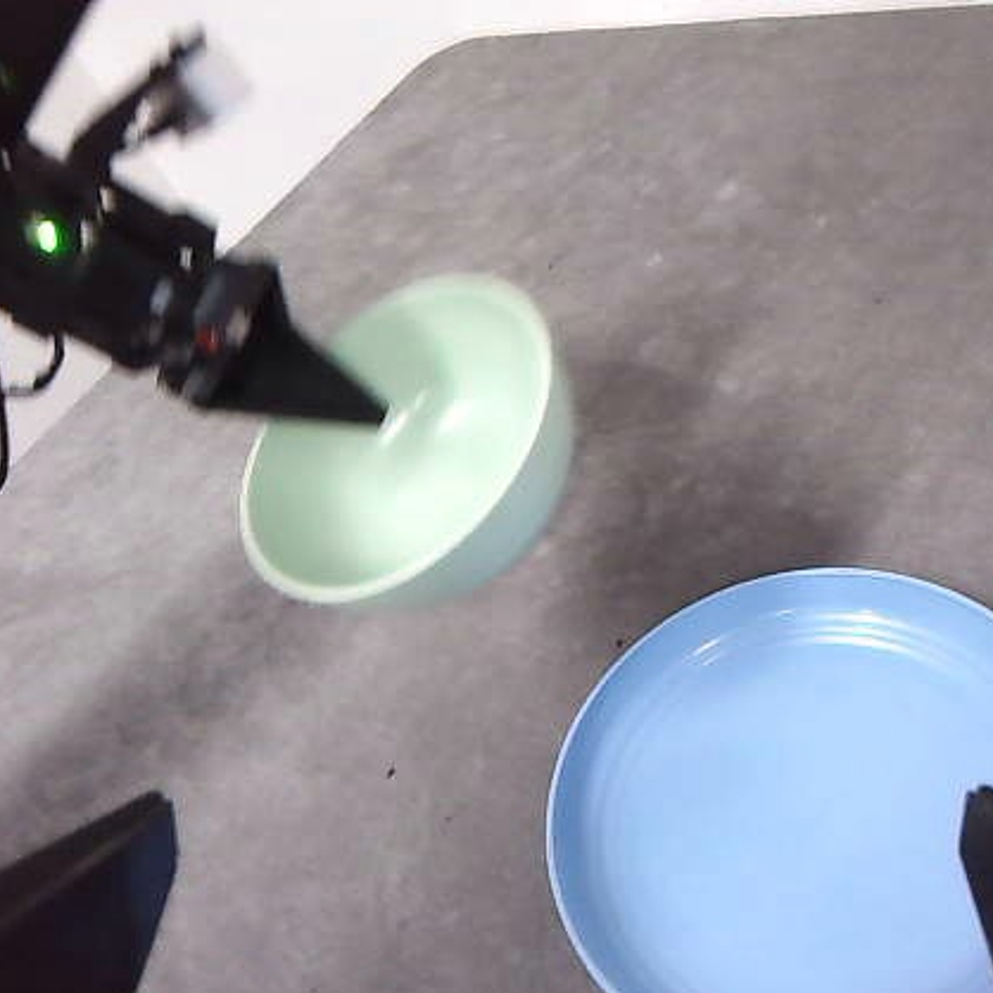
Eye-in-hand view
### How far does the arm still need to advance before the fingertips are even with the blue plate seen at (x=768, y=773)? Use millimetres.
255 mm

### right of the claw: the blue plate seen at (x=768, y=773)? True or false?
True

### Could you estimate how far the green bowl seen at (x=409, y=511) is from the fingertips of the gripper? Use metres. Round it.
0.34 m

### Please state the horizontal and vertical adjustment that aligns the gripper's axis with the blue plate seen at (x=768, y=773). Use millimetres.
78 mm to the right / 154 mm down

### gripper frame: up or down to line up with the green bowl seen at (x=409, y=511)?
Down

